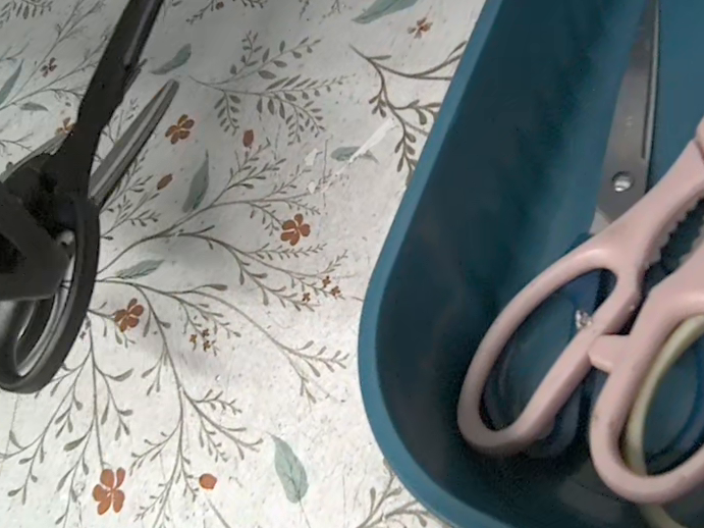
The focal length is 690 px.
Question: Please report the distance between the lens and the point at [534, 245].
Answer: 0.229 m, roughly.

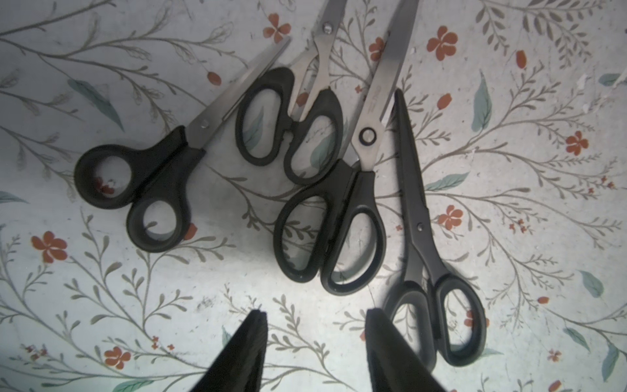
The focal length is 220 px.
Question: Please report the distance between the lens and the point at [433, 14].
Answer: 0.121 m, roughly.

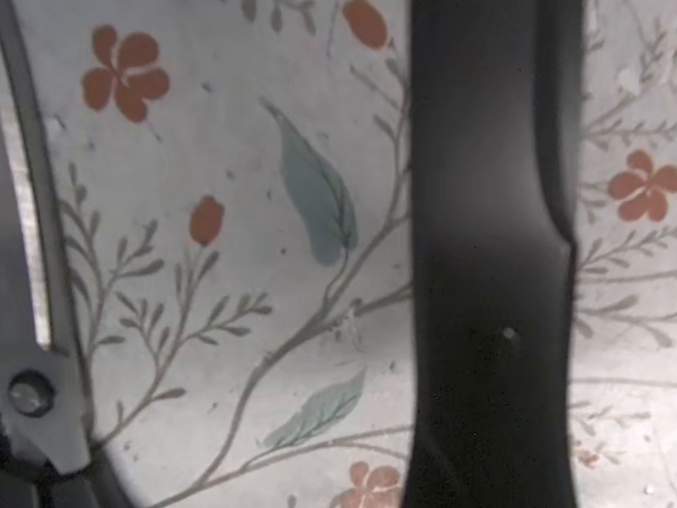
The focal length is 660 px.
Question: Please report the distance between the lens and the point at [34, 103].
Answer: 0.150 m, roughly.

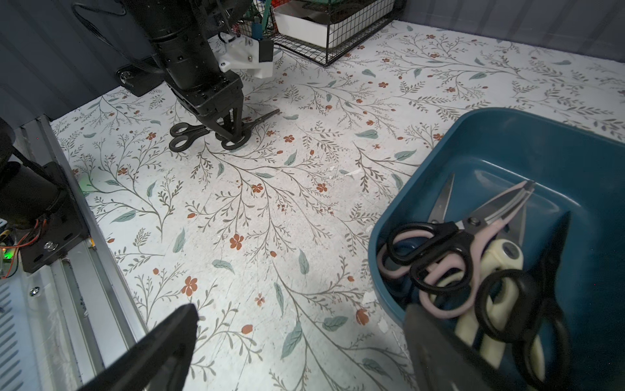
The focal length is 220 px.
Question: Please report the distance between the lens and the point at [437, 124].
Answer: 0.328 m, roughly.

